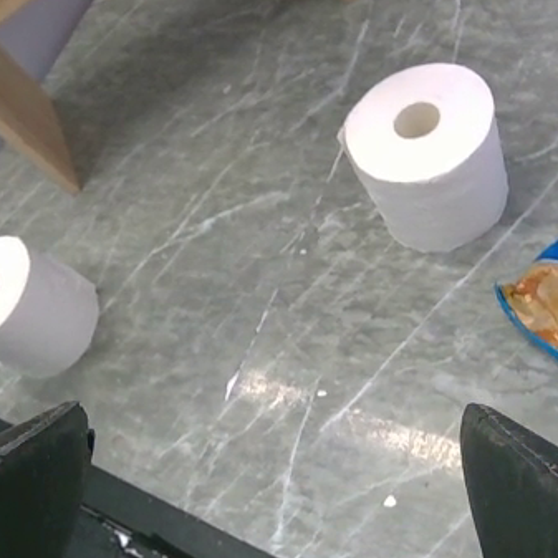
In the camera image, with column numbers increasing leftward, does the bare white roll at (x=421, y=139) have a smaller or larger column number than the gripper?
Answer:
smaller
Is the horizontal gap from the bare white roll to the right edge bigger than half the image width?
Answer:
no
